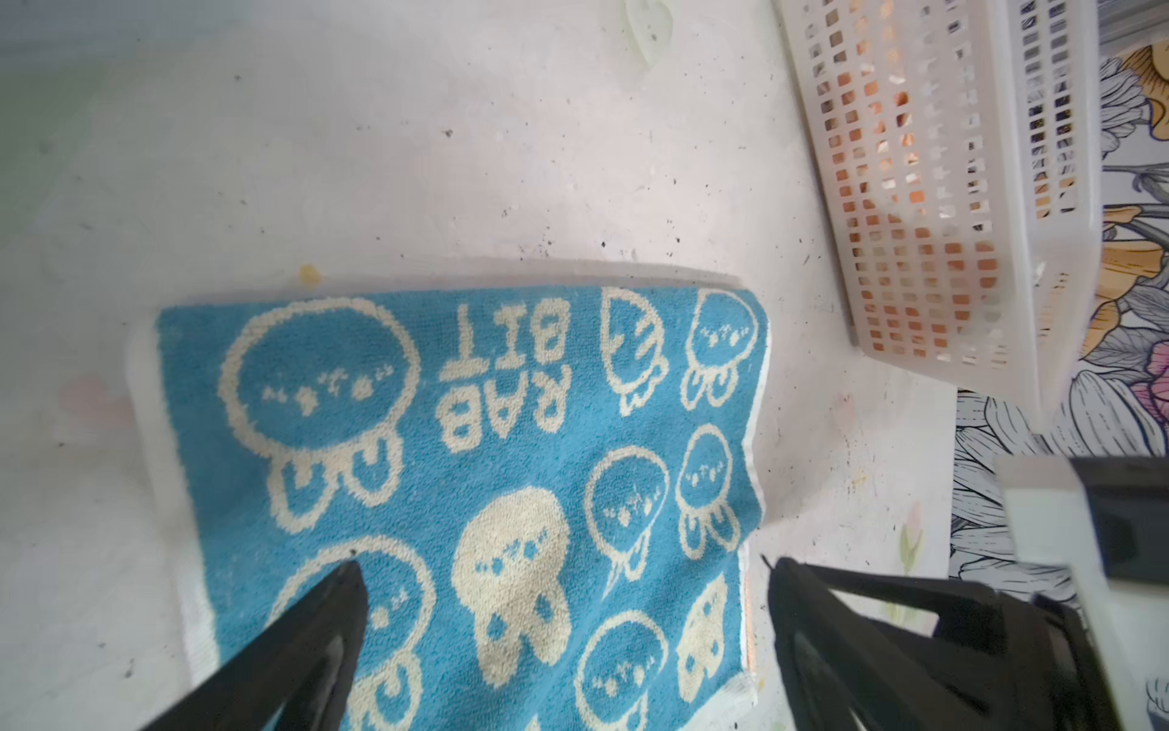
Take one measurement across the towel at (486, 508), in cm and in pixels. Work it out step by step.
Physical size ~ 27.6 cm
Endpoints: (160, 508), (762, 508)
Apparent size = 762 - 160 = 602 px
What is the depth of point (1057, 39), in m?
0.316
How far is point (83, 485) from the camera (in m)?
0.106
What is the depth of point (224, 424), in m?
0.119
